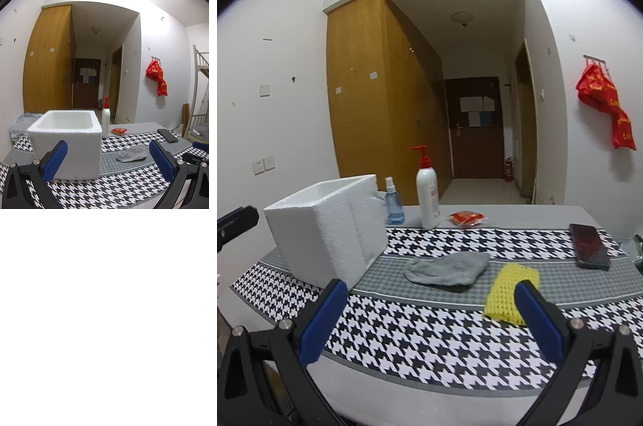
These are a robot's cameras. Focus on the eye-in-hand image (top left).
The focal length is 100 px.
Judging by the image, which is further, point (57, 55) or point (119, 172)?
point (57, 55)

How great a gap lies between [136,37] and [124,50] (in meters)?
0.601

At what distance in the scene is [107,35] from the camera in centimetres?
252.6

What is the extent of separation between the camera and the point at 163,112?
1675 mm

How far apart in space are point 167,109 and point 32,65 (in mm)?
2522

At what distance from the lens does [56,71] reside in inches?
52.33

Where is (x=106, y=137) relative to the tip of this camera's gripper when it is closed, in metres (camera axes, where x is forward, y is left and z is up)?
(0.352, -0.003, -0.123)

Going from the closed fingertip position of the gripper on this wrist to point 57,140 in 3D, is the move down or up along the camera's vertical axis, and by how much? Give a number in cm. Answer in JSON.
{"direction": "down", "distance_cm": 2.9}

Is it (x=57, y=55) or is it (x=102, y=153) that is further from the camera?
(x=57, y=55)

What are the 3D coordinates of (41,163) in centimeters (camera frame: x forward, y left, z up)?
(6.0, 5.4, -4.8)

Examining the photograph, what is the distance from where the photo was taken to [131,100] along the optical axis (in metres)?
1.704

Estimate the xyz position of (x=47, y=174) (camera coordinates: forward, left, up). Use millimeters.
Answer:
(56, 48, -57)

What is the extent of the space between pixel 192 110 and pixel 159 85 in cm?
70.2

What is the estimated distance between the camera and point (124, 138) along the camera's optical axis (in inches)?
18.74

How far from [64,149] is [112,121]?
9.004 ft

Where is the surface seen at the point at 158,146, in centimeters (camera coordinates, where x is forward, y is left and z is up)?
(8.4, -5.5, -4.3)

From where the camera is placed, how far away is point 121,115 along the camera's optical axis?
2079mm

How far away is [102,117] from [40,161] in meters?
0.413

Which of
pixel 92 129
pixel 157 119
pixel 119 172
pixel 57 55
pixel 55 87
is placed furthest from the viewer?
pixel 157 119

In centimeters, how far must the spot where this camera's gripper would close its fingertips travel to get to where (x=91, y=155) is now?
11.1

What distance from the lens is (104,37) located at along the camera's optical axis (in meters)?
2.723

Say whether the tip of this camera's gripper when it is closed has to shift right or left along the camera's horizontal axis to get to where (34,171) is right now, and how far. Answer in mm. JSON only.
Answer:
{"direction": "left", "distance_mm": 60}

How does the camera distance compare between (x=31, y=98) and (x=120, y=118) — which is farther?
(x=120, y=118)

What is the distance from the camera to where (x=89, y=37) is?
2.739m

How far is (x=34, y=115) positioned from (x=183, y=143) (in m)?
1.721

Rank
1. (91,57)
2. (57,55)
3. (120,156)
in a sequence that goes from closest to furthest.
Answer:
(120,156) < (57,55) < (91,57)

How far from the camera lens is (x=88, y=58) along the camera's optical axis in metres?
3.667
